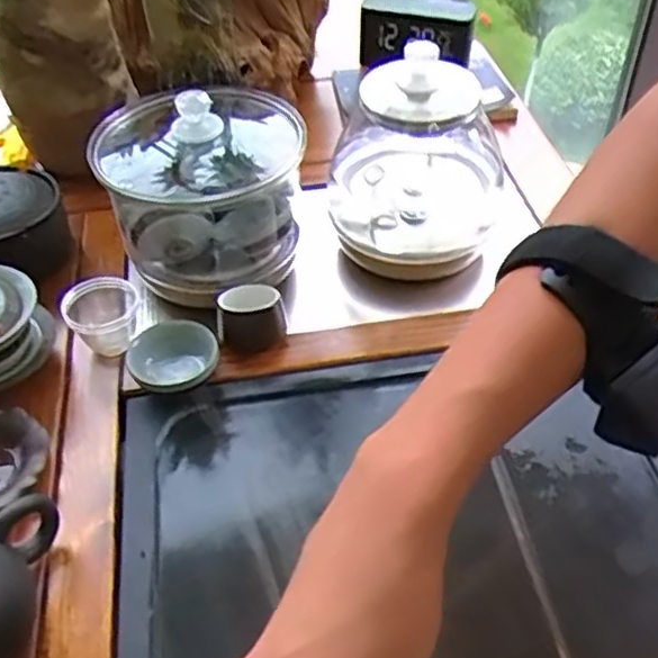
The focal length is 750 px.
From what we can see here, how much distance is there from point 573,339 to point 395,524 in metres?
0.10

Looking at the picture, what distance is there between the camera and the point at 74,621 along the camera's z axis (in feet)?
1.39

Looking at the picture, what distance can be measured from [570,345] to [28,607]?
31.1cm

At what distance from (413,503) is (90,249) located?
0.51 metres

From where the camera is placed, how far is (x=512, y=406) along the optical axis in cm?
29.7

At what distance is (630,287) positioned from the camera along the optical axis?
293 millimetres

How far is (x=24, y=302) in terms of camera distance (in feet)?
1.74

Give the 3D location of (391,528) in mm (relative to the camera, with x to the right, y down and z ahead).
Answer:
(24, 74, 275)

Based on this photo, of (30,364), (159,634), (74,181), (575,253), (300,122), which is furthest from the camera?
(74,181)

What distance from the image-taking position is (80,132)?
0.73m

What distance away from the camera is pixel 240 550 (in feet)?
1.52

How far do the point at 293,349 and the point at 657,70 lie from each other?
0.96 m

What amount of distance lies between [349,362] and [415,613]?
0.31 meters

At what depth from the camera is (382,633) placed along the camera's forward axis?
0.869 feet

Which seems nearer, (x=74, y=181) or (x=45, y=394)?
(x=45, y=394)

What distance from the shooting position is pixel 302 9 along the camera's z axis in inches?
32.40

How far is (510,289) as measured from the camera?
329 millimetres

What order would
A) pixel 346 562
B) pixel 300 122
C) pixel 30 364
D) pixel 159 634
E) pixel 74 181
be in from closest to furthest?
pixel 346 562 < pixel 159 634 < pixel 30 364 < pixel 300 122 < pixel 74 181

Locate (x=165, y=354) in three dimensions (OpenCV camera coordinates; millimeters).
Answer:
(-119, 19, 549)

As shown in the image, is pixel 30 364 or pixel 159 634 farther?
pixel 30 364

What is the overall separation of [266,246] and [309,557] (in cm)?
33.6

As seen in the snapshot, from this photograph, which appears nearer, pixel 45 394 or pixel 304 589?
pixel 304 589

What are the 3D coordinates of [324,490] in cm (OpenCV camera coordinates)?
(-0.3, 10.8, 49.1)
